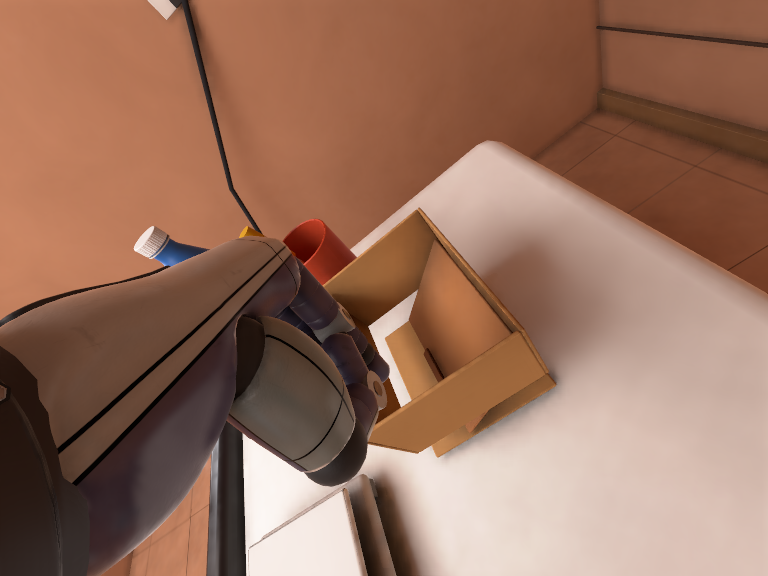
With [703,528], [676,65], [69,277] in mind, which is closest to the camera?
[703,528]

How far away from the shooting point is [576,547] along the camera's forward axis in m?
0.23

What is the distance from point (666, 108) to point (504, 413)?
1.53 metres

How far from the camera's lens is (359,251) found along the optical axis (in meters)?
0.53

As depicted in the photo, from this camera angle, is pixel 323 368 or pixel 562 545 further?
pixel 562 545

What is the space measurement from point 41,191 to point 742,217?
2.16 meters

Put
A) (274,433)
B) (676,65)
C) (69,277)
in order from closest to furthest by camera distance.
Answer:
(274,433) → (676,65) → (69,277)

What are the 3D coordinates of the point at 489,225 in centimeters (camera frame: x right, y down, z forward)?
(13.6, -8.1, 40.3)

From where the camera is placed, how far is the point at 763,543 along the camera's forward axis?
0.18 m

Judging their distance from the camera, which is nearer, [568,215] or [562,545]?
[562,545]

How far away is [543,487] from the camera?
251 millimetres

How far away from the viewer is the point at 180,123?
972mm

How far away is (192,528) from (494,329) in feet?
6.85

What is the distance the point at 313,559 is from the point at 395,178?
128.8 centimetres

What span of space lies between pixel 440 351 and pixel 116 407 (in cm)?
29.5

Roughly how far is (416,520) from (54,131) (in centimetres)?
131.3

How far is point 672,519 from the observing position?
20.8cm

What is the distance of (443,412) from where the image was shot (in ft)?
0.73

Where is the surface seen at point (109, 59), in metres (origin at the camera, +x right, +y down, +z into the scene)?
(-0.730, -0.607, 0.831)

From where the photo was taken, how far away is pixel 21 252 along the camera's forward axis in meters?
1.06

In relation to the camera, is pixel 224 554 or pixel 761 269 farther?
pixel 761 269

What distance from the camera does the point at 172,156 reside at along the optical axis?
1.02 metres

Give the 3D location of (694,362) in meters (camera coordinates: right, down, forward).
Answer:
(0.236, 0.057, 0.238)
